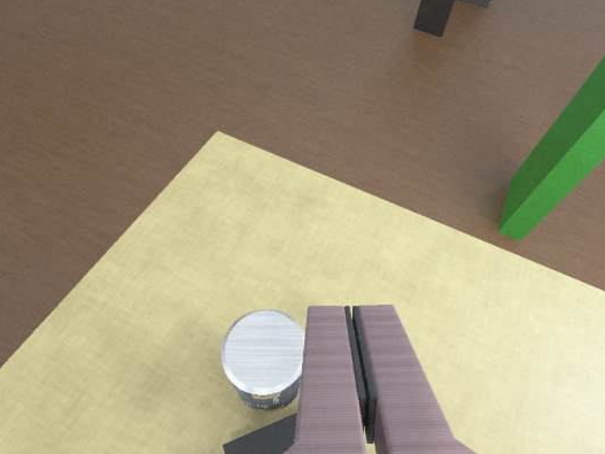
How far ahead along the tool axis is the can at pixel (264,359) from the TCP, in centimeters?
17.1
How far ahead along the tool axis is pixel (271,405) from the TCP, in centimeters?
18.5
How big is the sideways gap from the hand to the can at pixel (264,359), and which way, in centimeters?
left: 5.0
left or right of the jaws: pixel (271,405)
left
